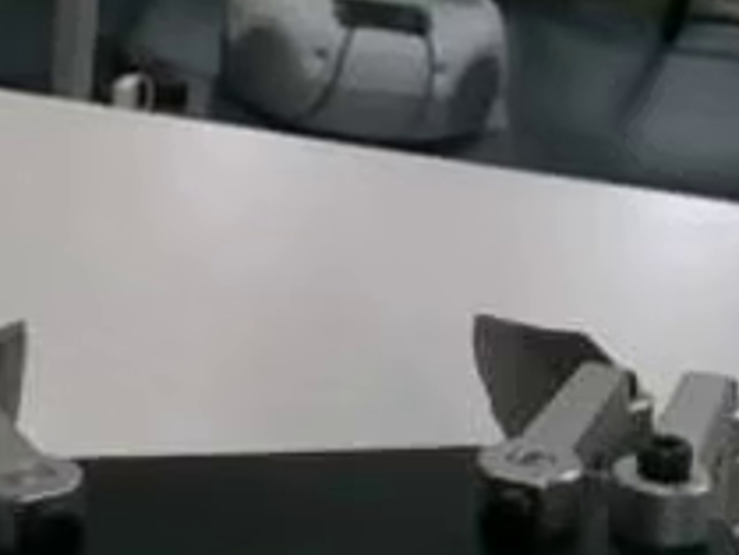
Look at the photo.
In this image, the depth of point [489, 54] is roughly 7 ft.
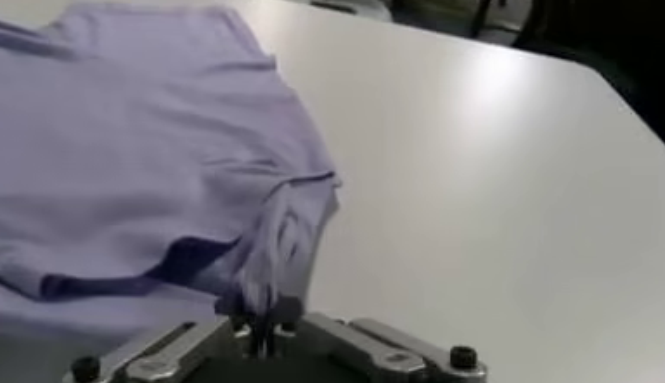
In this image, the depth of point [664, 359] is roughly 1 ft.
